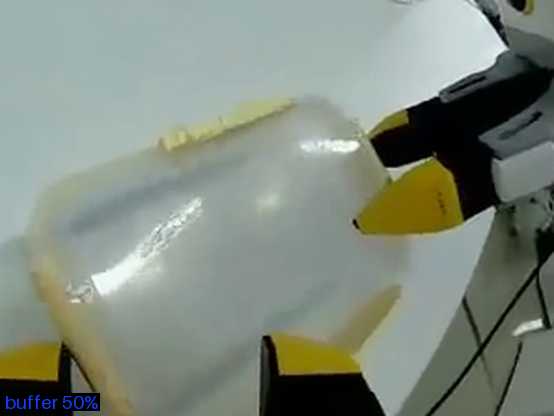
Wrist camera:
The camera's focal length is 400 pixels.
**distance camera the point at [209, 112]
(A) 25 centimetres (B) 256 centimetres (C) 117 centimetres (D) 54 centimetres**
(A)

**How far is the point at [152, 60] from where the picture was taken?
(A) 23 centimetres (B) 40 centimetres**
(A)

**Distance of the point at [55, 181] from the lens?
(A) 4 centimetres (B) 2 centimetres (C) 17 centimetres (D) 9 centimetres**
(C)

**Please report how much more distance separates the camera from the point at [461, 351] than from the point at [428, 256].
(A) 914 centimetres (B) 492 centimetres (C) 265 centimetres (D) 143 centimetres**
(D)

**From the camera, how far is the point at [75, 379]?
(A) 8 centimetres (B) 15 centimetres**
(B)

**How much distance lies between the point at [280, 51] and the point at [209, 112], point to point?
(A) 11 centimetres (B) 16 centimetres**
(A)

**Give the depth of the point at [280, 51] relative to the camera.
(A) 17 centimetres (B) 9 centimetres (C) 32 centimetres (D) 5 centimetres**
(C)

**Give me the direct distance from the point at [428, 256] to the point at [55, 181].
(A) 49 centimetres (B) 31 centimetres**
(B)

